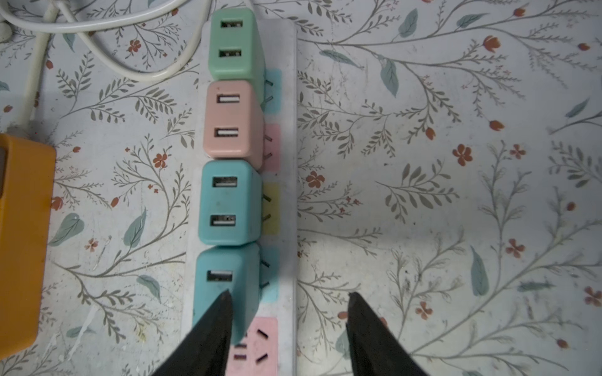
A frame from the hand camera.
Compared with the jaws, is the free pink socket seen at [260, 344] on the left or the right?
Left.
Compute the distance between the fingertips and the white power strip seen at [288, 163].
8.7 cm.
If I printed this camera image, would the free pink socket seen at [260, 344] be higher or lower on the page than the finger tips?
Lower.
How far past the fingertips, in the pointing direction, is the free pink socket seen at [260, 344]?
1.7 cm.
